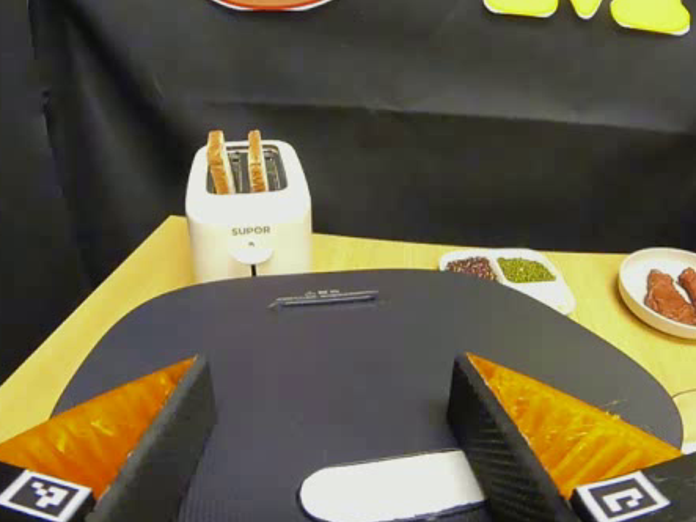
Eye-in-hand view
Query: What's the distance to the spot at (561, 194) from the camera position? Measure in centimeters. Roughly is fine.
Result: 72cm
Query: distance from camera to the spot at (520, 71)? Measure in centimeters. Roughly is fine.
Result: 62cm
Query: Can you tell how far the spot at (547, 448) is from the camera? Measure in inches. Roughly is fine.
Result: 4in
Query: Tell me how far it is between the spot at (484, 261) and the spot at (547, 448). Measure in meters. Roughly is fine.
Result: 0.53m
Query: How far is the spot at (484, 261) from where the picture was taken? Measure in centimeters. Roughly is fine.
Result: 62cm
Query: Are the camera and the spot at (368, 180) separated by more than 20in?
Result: yes
